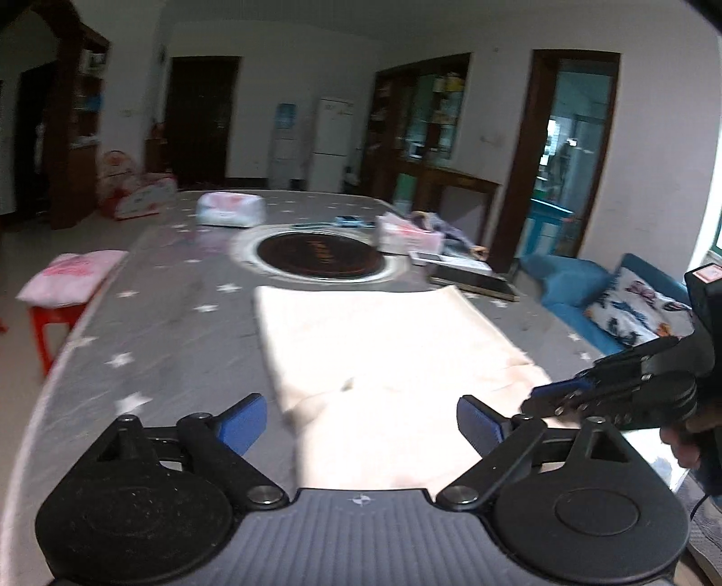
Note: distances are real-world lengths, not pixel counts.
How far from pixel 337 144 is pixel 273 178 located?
1.064 metres

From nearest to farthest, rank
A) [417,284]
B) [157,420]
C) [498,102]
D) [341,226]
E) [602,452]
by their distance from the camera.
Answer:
[602,452]
[157,420]
[417,284]
[341,226]
[498,102]

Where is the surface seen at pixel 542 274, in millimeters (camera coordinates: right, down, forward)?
(790, -188, 1324)

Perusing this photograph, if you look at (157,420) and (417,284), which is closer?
(157,420)

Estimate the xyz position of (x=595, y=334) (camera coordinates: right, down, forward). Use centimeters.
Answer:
(102.8, 7.7, 122.2)

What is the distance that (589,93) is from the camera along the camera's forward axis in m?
2.425

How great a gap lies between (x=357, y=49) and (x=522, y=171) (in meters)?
3.461

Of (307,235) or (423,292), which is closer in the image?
(423,292)

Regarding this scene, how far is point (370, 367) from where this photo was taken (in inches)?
12.20

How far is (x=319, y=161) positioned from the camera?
4.274 m

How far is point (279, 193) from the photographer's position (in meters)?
1.006

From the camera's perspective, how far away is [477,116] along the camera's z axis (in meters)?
2.603

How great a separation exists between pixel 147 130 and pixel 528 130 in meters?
4.226

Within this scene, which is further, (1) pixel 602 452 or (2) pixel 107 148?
(2) pixel 107 148

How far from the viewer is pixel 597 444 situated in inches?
3.07

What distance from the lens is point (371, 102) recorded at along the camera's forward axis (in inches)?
171.41

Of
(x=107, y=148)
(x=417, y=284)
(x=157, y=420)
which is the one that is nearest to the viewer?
(x=157, y=420)

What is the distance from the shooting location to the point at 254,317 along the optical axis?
36.2 cm

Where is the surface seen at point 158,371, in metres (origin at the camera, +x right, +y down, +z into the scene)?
(-0.182, 0.048, 0.256)

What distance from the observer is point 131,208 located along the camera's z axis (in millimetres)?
2592

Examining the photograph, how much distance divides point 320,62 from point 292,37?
60.2cm

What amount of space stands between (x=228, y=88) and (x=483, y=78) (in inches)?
132.43
